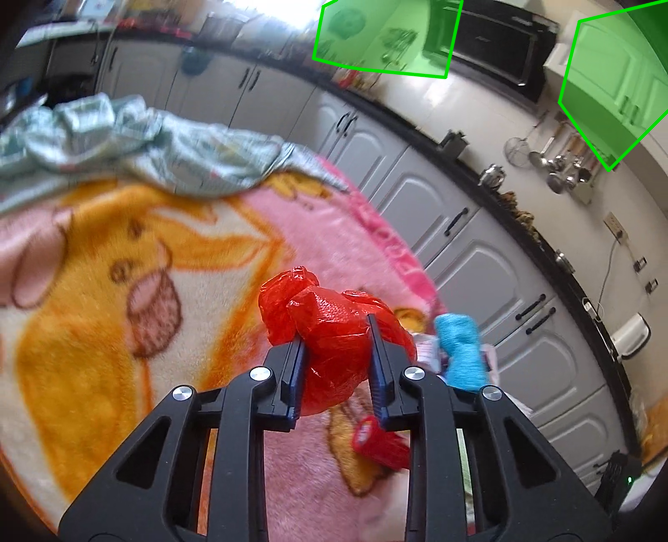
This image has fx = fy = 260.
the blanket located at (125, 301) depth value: 153 mm
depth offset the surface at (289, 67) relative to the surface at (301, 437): 999 mm
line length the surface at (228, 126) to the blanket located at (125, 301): 1451 mm
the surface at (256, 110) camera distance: 1272 mm
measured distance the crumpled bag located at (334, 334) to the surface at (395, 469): 154 mm
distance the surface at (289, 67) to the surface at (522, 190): 1469 mm
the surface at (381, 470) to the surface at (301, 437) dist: 78 mm
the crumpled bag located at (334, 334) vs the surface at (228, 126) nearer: The crumpled bag located at (334, 334)
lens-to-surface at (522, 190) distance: 1045 mm
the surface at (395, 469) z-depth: 153 mm
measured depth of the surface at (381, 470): 162 mm
